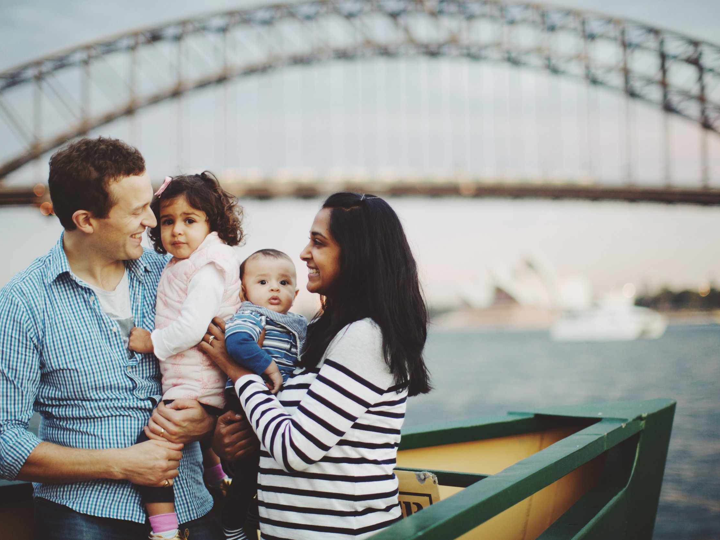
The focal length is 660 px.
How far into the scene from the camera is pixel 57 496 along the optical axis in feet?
4.61

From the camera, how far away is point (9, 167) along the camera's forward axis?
21.1 meters

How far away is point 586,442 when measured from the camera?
189 centimetres

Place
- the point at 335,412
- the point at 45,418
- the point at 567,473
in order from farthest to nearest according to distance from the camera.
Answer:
the point at 567,473 > the point at 45,418 > the point at 335,412

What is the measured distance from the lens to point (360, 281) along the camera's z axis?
1354mm

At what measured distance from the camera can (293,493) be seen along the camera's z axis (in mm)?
1320

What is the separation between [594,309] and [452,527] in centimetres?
5242

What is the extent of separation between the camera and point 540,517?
7.73 ft

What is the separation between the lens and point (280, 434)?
1.23 metres

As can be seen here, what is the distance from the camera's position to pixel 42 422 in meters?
1.47

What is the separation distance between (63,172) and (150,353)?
45 cm

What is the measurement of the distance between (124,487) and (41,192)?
18.1 m

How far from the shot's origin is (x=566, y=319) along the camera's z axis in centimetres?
5167

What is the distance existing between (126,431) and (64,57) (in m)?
25.7

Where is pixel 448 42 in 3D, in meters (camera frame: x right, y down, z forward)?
(3.60, -9.29, 27.08)

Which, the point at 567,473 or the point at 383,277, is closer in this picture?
the point at 383,277

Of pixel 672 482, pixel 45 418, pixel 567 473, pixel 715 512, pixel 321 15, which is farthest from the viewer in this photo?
pixel 321 15

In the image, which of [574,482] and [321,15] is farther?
[321,15]

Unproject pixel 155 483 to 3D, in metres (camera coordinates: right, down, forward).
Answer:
(-0.43, 0.45, 1.41)

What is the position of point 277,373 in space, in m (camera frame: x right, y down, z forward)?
(-0.17, 0.22, 1.40)

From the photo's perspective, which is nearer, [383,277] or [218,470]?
[383,277]

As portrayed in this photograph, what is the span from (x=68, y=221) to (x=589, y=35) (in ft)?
102

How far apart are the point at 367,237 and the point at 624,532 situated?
5.11 feet
